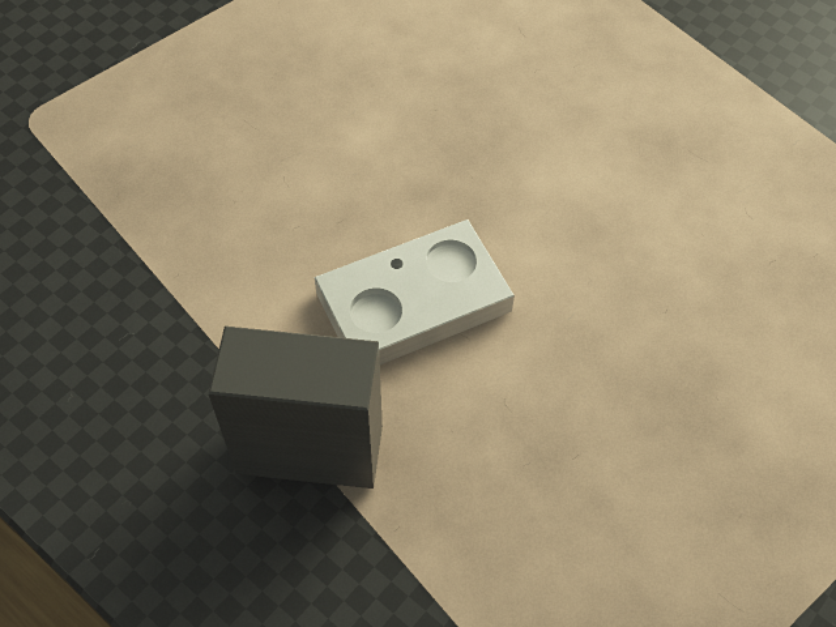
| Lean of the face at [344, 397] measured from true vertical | 89° |
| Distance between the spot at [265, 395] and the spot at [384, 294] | 107mm |
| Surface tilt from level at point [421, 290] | 0° |
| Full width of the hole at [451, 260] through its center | 22mm |
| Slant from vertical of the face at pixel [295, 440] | 0° |
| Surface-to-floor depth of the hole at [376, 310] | 5mm |
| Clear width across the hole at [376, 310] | 22mm |
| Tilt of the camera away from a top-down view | 31° |
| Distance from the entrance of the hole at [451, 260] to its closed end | 3mm |
